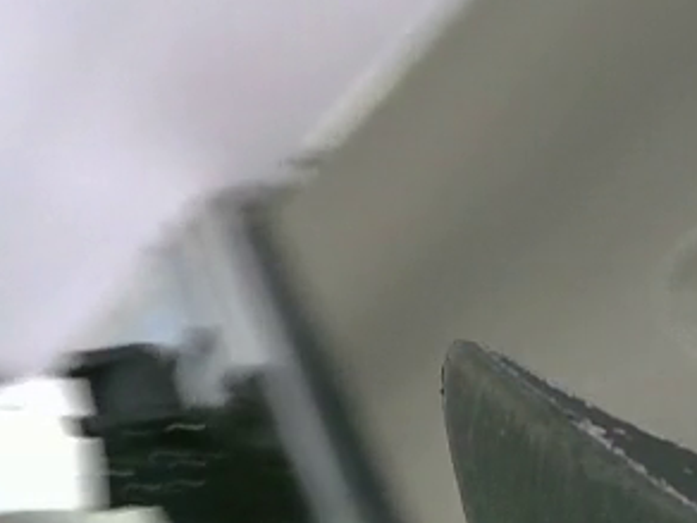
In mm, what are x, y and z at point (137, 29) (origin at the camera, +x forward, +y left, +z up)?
(691, 160, 176)

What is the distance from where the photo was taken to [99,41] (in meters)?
0.689

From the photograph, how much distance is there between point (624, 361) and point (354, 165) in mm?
299

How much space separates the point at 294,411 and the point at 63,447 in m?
0.183

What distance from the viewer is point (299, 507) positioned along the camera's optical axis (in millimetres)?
548

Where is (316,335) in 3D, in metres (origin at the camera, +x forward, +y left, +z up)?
(0.659, 0.024, -0.051)

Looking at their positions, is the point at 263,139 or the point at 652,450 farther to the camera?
the point at 263,139

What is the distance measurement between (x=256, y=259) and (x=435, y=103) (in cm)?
18.6

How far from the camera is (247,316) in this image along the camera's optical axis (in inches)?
27.87

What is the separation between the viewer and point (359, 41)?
29.36 inches

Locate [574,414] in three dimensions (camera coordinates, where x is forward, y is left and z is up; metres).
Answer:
(0.116, -0.026, -0.018)

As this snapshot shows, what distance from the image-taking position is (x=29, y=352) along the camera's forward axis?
2.793ft

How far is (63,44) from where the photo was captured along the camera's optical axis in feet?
2.235

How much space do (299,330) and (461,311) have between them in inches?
5.76

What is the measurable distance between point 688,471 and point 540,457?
0.020 m

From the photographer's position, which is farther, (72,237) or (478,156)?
(72,237)

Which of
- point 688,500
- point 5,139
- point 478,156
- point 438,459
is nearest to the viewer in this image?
point 688,500

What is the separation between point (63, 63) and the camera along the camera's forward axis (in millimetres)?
690

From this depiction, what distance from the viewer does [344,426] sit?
23.42 inches

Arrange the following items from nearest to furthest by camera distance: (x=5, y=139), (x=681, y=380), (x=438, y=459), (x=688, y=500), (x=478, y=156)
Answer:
(x=688, y=500)
(x=681, y=380)
(x=438, y=459)
(x=478, y=156)
(x=5, y=139)

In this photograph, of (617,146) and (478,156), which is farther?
(478,156)

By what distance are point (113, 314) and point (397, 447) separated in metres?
0.384

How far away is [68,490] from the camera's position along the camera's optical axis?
47.5 centimetres
